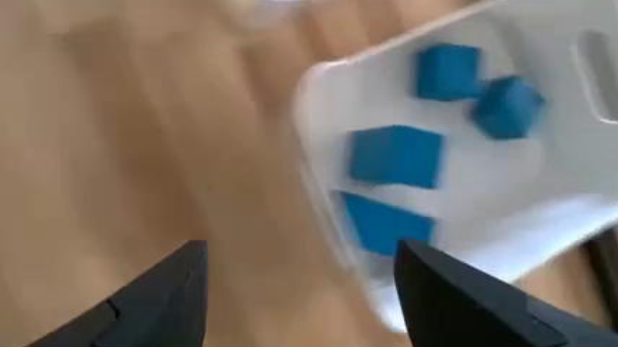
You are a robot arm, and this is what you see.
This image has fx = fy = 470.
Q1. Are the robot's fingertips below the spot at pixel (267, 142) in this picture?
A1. yes

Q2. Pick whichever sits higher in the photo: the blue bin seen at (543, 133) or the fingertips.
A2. the blue bin seen at (543, 133)

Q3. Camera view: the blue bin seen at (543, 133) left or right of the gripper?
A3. right

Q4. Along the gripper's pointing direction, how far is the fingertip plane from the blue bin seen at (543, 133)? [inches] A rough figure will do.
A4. 9 inches

